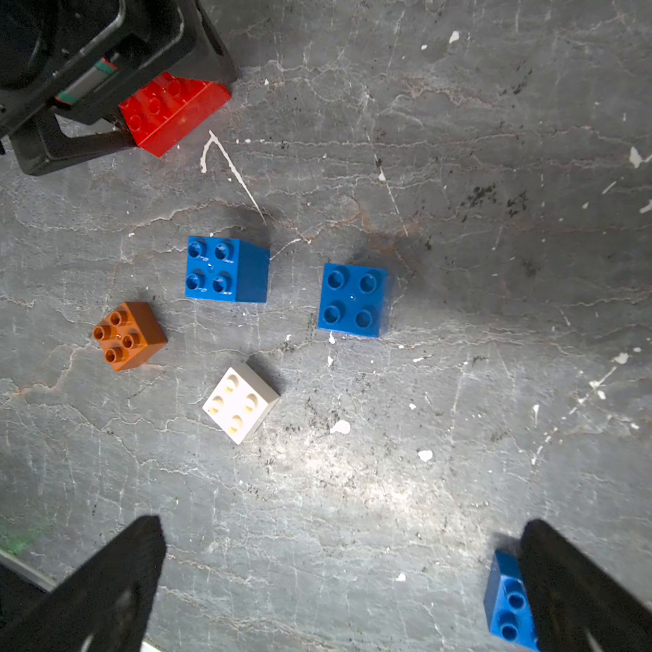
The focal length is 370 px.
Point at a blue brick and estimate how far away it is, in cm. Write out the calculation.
Position in the image: (227, 270)
Edge pixels: (186, 267), (268, 273)
Span in pixels = sqrt((268 - 186)**2 + (273 - 267)**2) = 82 px
Physical span ~ 4.5 cm
Distance from the camera = focal length * physical span / span in pixels = 370 * 4.5 / 82 = 20.3 cm
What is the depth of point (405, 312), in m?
0.212
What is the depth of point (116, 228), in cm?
25.2
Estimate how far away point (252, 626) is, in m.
0.242
